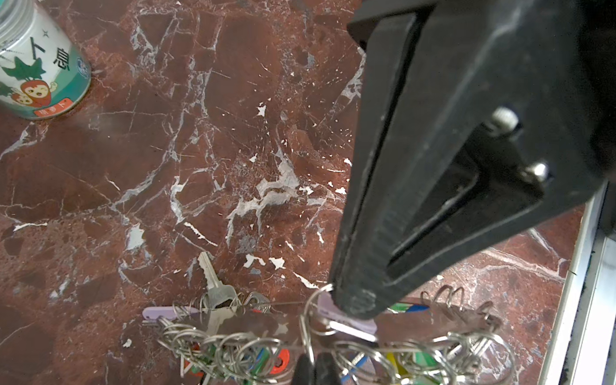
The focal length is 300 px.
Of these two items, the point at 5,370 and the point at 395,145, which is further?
the point at 5,370

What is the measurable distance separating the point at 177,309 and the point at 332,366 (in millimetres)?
186

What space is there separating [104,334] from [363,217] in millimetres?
250

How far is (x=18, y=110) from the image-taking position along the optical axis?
28.4 cm

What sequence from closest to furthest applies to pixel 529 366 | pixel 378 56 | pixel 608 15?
1. pixel 608 15
2. pixel 378 56
3. pixel 529 366

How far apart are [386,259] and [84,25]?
16.17 inches

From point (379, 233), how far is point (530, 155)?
41 mm

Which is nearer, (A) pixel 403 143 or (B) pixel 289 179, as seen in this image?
(A) pixel 403 143

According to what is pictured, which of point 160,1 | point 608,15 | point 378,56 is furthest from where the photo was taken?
point 160,1

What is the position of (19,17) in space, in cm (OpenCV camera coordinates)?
(-21.9, -12.4, 23.7)

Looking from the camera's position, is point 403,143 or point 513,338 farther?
point 513,338

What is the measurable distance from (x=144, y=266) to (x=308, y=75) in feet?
0.750

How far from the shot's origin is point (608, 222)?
0.256 m

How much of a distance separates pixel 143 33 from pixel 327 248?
0.293 metres

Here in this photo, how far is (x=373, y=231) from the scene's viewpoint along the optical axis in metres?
0.078

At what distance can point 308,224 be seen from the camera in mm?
262

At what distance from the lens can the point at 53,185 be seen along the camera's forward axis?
0.274 m

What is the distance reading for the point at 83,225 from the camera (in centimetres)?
26.2

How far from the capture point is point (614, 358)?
8.85 inches

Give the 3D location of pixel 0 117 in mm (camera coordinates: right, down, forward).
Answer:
(-296, -67, 298)

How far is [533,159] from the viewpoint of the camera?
73mm

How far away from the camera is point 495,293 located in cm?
24.2

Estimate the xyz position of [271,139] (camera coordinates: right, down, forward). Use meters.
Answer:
(-0.034, -0.047, 0.290)
